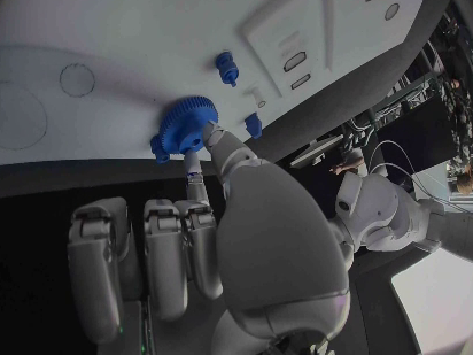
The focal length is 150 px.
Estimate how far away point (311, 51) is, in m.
0.107
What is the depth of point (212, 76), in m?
0.116
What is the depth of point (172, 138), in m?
0.141
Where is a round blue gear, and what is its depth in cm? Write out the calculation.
Pixel: (181, 126)
Endpoints: (170, 153), (203, 98)
Span in pixels = √((203 - 170)² + (153 - 98)²) = 64 px
Actual span ≈ 5.9 cm
Depth = focal length × actual span / span in pixels = 150 × 5.9 / 64 = 13.8 cm
